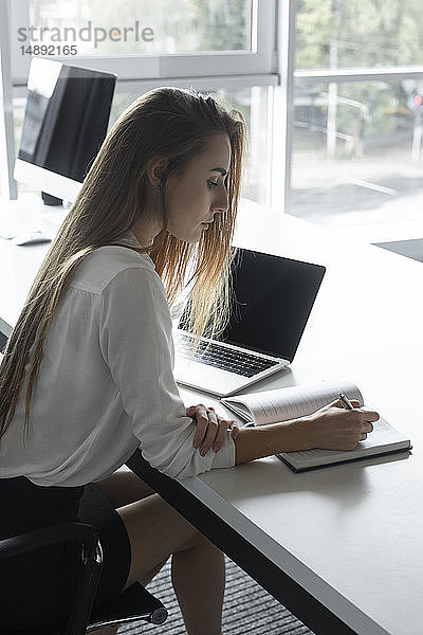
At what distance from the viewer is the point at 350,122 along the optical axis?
4.46 meters

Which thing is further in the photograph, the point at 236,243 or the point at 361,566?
the point at 236,243

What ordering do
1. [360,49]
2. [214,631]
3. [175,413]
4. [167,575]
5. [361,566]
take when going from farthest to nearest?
[360,49] > [167,575] > [214,631] > [175,413] > [361,566]

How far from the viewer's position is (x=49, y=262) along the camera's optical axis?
1.42m

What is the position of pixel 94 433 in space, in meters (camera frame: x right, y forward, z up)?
(-0.17, 1.35, -0.17)

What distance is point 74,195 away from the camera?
2.53 metres

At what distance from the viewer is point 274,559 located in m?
1.10

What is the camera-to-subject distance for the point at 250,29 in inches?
165

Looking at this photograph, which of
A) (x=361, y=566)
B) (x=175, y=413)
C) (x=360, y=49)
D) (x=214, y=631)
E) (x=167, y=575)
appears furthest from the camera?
(x=360, y=49)

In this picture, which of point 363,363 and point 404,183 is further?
point 404,183

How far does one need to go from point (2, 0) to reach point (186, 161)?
8.24ft

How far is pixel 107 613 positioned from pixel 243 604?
0.86 metres

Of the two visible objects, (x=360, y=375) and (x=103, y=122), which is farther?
(x=103, y=122)

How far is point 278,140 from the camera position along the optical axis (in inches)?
171

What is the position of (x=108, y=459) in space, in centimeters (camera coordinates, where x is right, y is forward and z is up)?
(-16, 138, -22)

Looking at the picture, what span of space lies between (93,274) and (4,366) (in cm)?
22

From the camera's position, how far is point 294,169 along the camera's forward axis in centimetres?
446

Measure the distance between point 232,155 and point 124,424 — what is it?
0.50 meters

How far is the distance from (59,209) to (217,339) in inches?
51.6

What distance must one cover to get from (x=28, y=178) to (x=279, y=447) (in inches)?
68.2

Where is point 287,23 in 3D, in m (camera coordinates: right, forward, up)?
(0.35, 4.16, 1.34)

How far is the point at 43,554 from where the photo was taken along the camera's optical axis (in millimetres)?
1303

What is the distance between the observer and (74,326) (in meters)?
1.31
